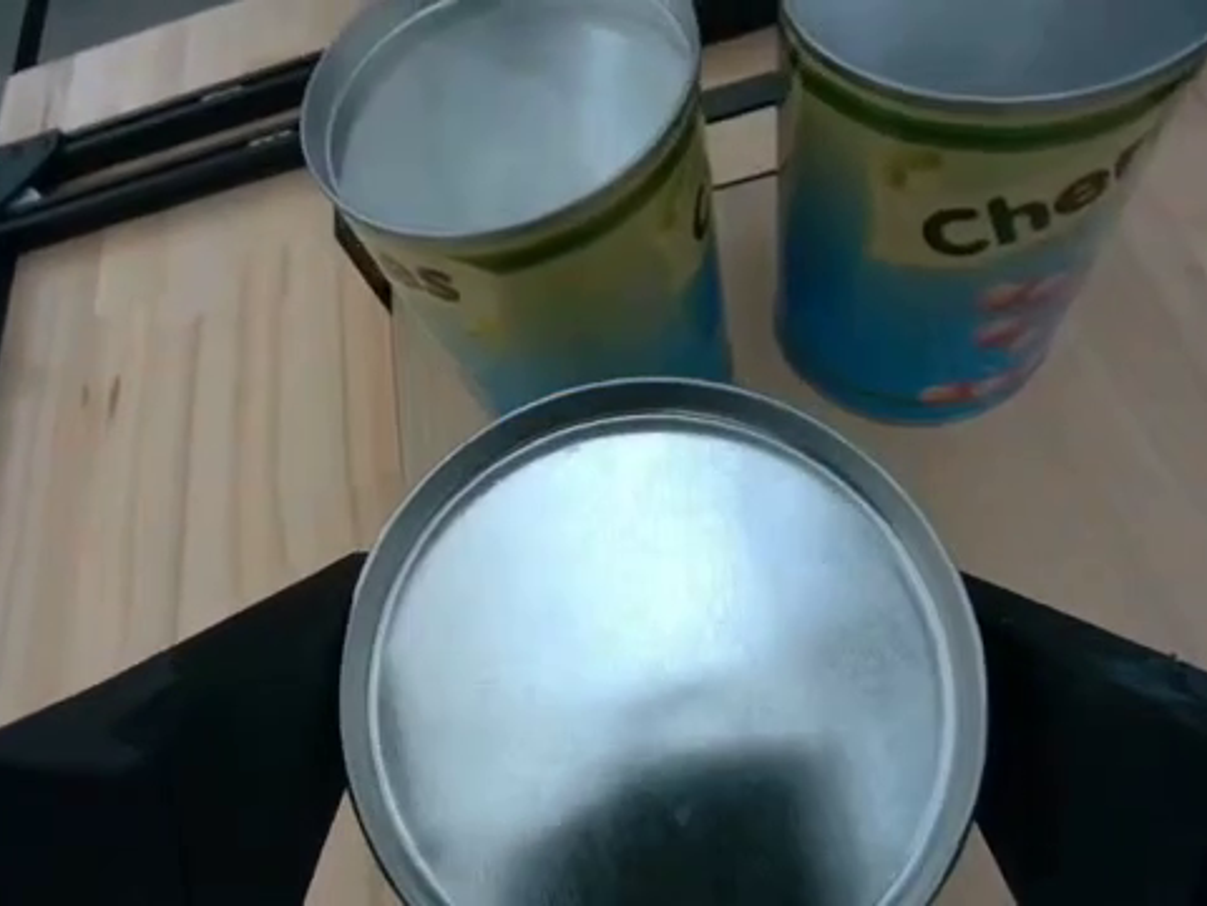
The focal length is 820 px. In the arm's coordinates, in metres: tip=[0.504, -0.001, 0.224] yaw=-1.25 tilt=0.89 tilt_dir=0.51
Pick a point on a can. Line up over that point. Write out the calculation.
Can: pixel (506, 154)
Where the gripper would land: (661, 602)
Gap right in the picture ~ -0.019 m
Gap up in the picture ~ 0.070 m
Picture right, in the arm's axes = (cos(yaw), sin(yaw)) = (cos(-1.25), sin(-1.25)) = (0.315, -0.949)
Picture up, in the arm's axes = (-sin(yaw), cos(yaw)) = (0.949, 0.315)
Move = gap right * picture right + gap up * picture up = -0.019 * (0.315, -0.949) + 0.070 * (0.949, 0.315) = (0.060, 0.040) m
Target = tip + move = (0.504, -0.001) + (0.060, 0.040) = (0.564, 0.039) m
Length of the move = sqrt(0.060**2 + 0.040**2) = 0.072 m
Lined up to begin with (within 0.02 m)? 0.072 >= 0.02, so no
